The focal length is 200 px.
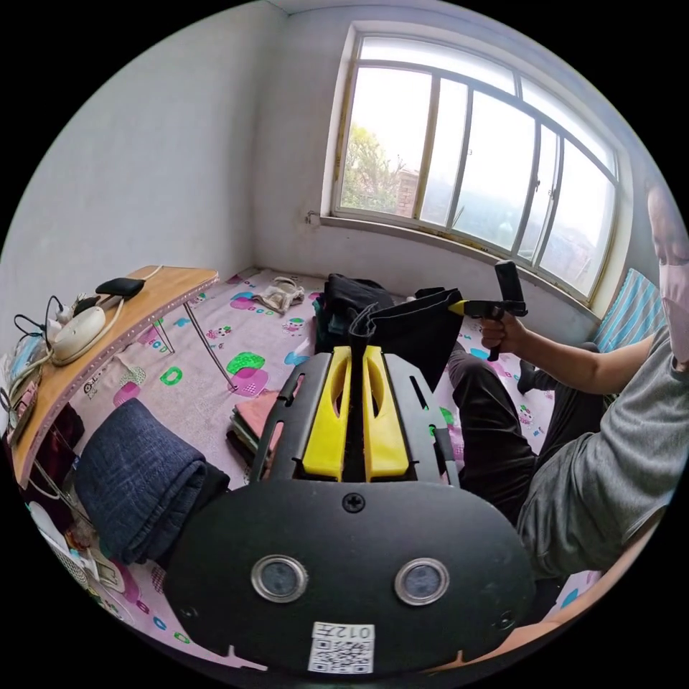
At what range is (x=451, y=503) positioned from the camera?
43 mm

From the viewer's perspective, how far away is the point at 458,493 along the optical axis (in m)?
0.046

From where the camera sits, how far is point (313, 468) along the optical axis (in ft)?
0.200

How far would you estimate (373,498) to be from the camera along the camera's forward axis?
0.154ft

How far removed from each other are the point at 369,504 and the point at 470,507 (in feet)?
0.100

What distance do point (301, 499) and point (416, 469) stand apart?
0.039 metres

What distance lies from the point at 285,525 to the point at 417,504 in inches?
1.44

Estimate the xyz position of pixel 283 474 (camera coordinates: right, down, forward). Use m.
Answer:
(-0.021, 0.041, 0.058)

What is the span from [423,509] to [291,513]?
36mm

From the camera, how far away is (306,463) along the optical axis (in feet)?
0.204

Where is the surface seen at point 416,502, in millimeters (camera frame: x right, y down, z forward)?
(20, 43, 45)

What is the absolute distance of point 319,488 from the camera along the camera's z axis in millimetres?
50

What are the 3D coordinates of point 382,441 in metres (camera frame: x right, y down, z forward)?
(0.013, 0.033, 0.070)

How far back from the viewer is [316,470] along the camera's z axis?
0.061m

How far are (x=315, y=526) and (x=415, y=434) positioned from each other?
48 millimetres

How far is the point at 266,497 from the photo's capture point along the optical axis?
46mm

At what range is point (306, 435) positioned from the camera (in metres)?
0.071
